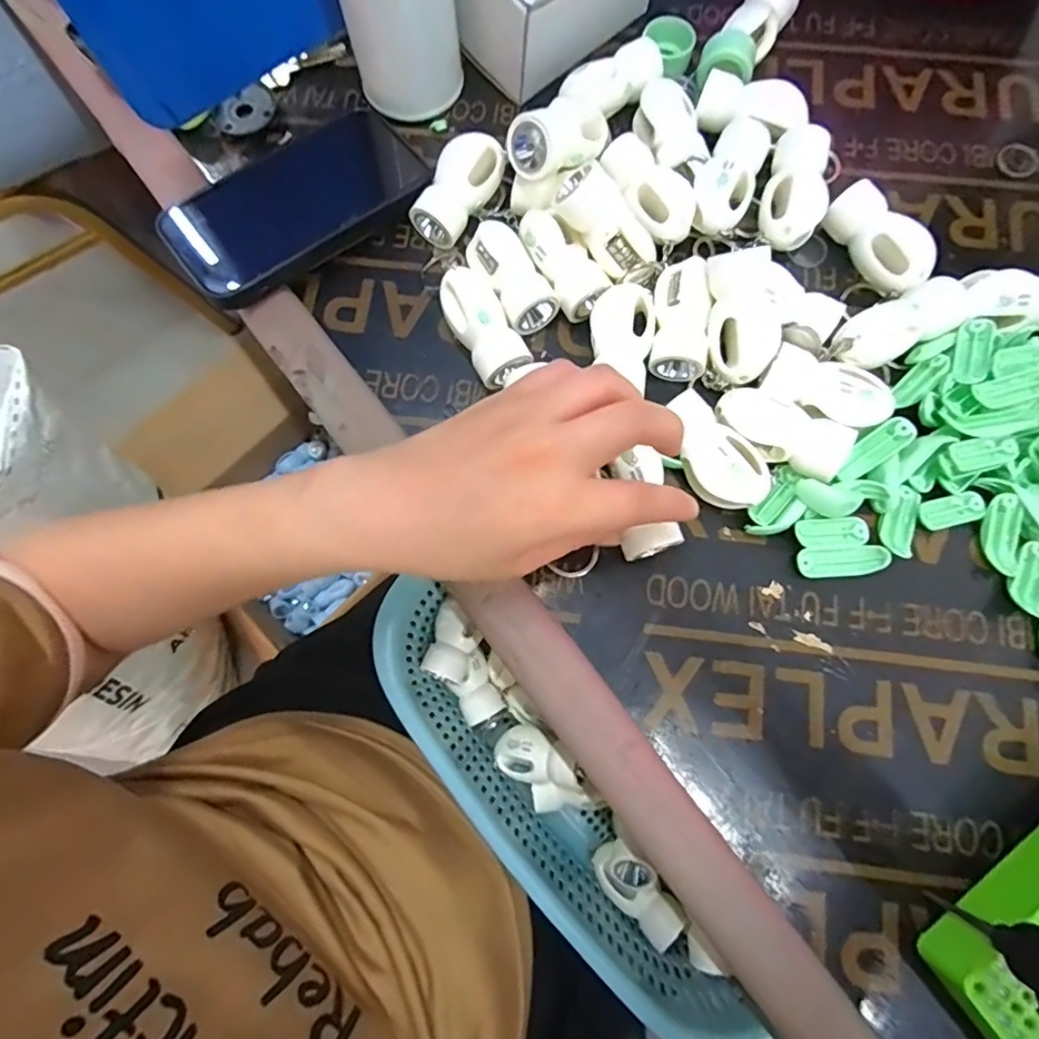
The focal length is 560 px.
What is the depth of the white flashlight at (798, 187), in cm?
33.0
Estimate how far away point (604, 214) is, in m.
0.286
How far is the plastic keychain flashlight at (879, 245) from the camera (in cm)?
32.2
